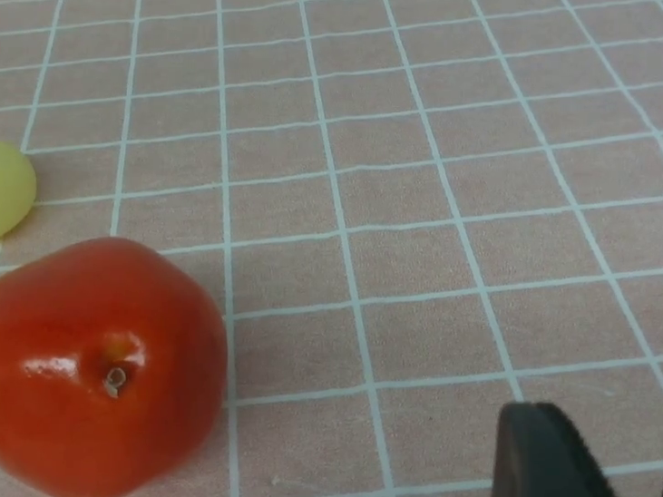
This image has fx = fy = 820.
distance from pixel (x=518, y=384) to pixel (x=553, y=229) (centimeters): 8
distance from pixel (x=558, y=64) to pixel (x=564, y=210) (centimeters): 11
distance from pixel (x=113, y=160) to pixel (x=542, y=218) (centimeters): 19
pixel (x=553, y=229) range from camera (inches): 13
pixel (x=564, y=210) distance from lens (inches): 14
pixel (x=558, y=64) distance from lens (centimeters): 42
